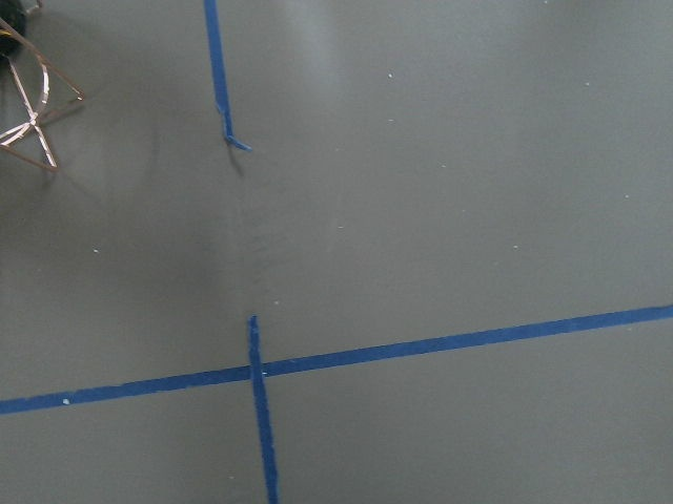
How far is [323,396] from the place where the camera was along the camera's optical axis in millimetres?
352

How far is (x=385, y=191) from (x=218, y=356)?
17.4 centimetres

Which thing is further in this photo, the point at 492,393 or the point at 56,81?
the point at 56,81

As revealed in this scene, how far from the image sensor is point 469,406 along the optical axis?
352mm

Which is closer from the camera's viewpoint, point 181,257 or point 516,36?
point 181,257

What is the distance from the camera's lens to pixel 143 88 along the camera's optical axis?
15.06 inches

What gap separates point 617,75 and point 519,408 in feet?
0.90

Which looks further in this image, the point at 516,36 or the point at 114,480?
the point at 516,36

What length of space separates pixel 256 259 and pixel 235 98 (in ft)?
0.42

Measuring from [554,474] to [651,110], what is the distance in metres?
0.29

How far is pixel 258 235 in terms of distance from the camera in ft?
1.21

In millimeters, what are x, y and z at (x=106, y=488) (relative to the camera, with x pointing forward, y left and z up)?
(342, 162, -165)

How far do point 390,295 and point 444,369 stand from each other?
6.6cm

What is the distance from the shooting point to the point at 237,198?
37.1 centimetres

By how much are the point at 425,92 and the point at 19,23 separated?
12.71 inches

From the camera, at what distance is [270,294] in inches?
14.24

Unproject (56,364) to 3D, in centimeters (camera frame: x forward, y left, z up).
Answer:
(35.4, 20.3, -8.0)

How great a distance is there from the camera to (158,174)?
37.3cm

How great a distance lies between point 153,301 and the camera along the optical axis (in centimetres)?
36.0

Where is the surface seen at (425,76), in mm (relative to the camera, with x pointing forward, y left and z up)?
(386, -70, 141)

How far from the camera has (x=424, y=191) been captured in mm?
373
